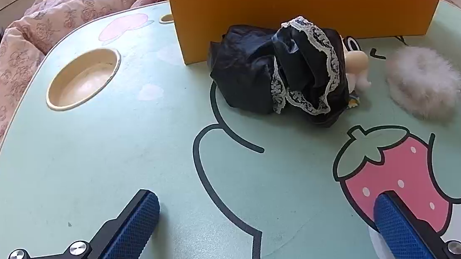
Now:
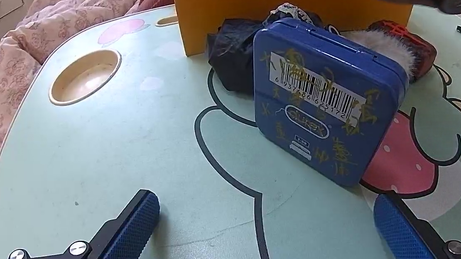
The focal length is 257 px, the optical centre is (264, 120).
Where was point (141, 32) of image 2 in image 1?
[144, 29]
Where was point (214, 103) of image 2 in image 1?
[215, 121]
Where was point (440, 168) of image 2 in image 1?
[454, 206]
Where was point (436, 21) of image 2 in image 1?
[458, 29]
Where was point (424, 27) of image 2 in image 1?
[445, 37]
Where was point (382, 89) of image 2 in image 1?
moved
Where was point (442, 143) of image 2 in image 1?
[459, 177]
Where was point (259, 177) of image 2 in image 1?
[260, 213]
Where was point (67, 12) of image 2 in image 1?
[74, 1]
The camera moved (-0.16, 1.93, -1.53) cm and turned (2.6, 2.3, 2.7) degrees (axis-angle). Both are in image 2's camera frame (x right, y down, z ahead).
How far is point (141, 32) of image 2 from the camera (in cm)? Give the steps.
In image 1: (144, 29)
Lens distortion: too large to triangulate
Depth by eye ≈ 23.2 cm
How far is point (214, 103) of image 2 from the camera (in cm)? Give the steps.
In image 1: (215, 121)
Lens distortion: small
Corrected for the turn = (215, 121) rotated by (-2.6, -2.3, -2.7) degrees = (205, 135)
Parallax in y = 135 - 103 = 32 px
Pixels from centre = 135 - 120 = 15 px
Depth = (focal length · move down - pixels from centre · move ahead) / parallax = (257 · 1.93 - 15 · (-1.53)) / 32 = (496.01 - (-22.95)) / 32 = 518.96 / 32 = 16.2 cm
